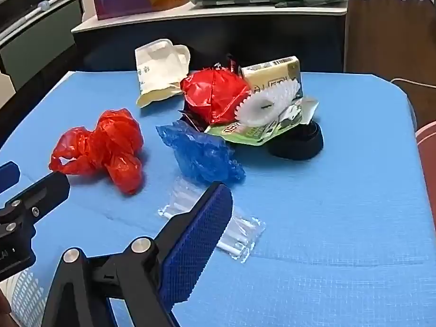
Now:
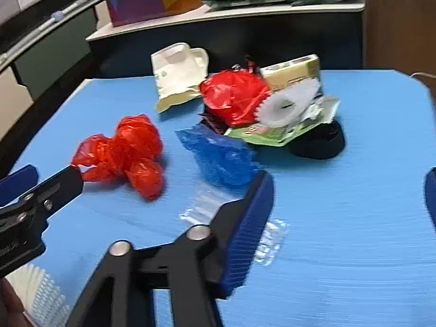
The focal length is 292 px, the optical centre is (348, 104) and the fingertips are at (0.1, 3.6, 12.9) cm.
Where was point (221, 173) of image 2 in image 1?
[199, 170]
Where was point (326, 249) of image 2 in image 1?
[301, 247]
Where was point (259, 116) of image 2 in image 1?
[239, 115]
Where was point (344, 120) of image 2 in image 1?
[322, 122]
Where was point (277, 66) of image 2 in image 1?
[258, 66]
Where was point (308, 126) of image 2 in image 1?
[287, 127]
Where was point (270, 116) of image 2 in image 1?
[249, 116]
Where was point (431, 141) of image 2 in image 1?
[409, 146]
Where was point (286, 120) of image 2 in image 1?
[265, 119]
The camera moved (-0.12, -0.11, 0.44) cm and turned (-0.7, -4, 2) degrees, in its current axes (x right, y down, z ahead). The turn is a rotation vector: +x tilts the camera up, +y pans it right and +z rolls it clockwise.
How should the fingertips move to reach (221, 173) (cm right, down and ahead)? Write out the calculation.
Same point in image 1: (199, 170)
Lens distortion: too large to triangulate
Depth ≈ 25.0 cm
Right of the camera ≈ -11.9 cm
Down from the camera ≈ 6.4 cm
From the fingertips = (right, down, depth) - fingertips = (-11.9, 6.4, 25.0) - (0.1, 3.6, 12.9) = (-12.0, 2.8, 12.1) cm
Would the fingertips close on that exact spot? no
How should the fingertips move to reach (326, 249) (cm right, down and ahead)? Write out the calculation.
Same point in image 1: (301, 247)
Lens distortion: too large to triangulate
Depth ≈ 21.6 cm
Right of the camera ≈ -1.7 cm
Down from the camera ≈ 11.7 cm
From the fingertips = (right, down, depth) - fingertips = (-1.7, 11.7, 21.6) - (0.1, 3.6, 12.9) = (-1.8, 8.1, 8.7) cm
Would the fingertips close on that exact spot? no
